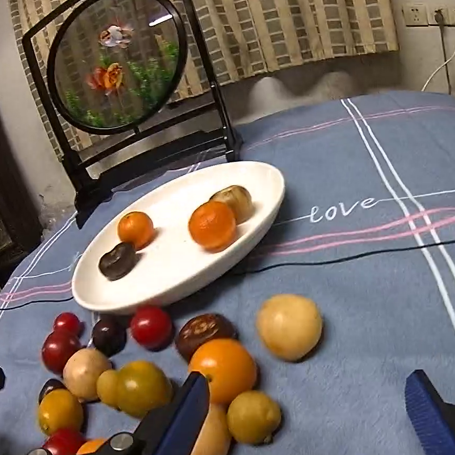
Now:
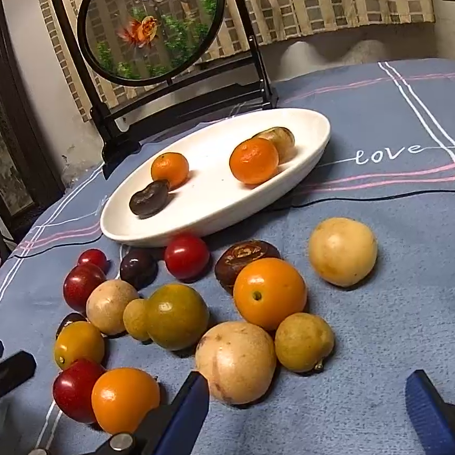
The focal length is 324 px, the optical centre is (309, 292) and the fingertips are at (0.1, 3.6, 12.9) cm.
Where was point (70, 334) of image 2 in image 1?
[51, 402]
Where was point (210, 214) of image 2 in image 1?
[170, 287]
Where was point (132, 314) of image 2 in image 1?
[104, 387]
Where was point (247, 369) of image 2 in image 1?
[204, 442]
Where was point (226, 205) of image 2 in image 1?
[185, 277]
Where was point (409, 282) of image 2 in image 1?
[353, 353]
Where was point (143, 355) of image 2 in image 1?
[118, 423]
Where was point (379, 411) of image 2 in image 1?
out of view
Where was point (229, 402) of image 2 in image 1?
out of view
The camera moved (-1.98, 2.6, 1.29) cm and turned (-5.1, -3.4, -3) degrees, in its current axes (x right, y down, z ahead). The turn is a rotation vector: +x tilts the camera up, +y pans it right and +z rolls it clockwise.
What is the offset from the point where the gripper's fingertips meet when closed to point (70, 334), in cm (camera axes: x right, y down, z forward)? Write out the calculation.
Match in image 1: (51, 402)
Lens distortion: too large to triangulate
Estimated depth ≈ 16.7 cm
Right of the camera ≈ -15.5 cm
Down from the camera ≈ 2.7 cm
From the fingertips = (right, down, depth) - fingertips = (-15.5, 2.7, 16.7) - (0.1, 3.6, 12.9) = (-15.6, -0.9, 3.8) cm
Would closing now pinch that exact spot? no
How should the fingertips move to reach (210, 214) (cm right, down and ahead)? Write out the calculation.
Match in image 1: (170, 287)
Lens distortion: too large to triangulate
Estimated depth ≈ 21.1 cm
Right of the camera ≈ -6.8 cm
Down from the camera ≈ -5.4 cm
From the fingertips = (right, down, depth) - fingertips = (-6.8, -5.4, 21.1) - (0.1, 3.6, 12.9) = (-6.9, -9.0, 8.2) cm
Would closing now pinch that exact spot? no
